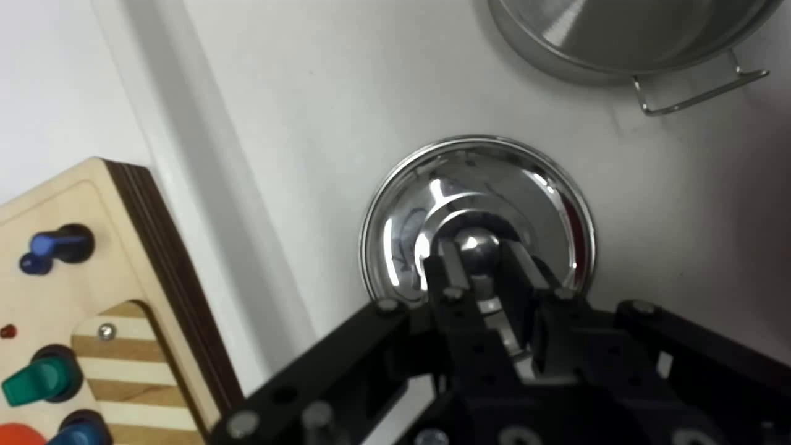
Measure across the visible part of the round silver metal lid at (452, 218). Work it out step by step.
Physical size ≈ 8.9 cm
Endpoints: (363, 225), (588, 209)
Apparent size = √((588 − 363)² + (225 − 209)²) = 226 px
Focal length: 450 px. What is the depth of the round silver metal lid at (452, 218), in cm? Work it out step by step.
Depth = focal length × physical size / apparent size = 450 × 8.9 / 226 = 17.7 cm
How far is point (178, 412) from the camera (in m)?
0.17
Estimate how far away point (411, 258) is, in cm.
18.4
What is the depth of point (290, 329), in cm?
19.2
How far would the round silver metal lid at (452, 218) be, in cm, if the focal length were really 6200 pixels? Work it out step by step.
Depth = focal length × physical size / apparent size = 6200 × 8.9 / 226 = 244.2 cm
